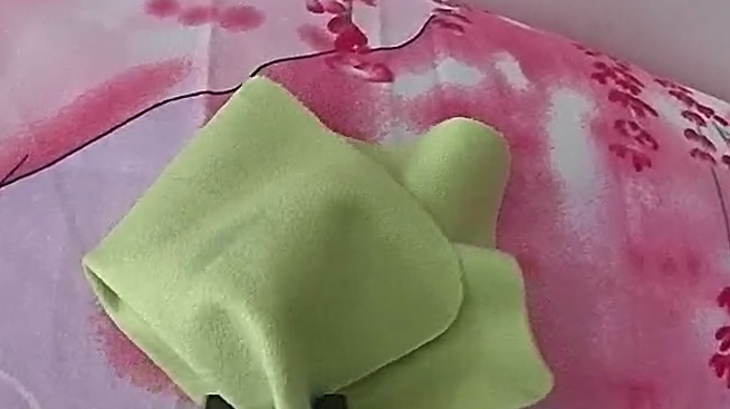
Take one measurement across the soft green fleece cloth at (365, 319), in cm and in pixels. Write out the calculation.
Real size ~ 8.1 cm
Opposite edges: (109, 314), (527, 323)
Apparent size = sqrt((527 - 109)**2 + (323 - 314)**2) = 418 px
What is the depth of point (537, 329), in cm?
14.6
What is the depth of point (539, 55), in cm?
20.1
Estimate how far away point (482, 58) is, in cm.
19.2
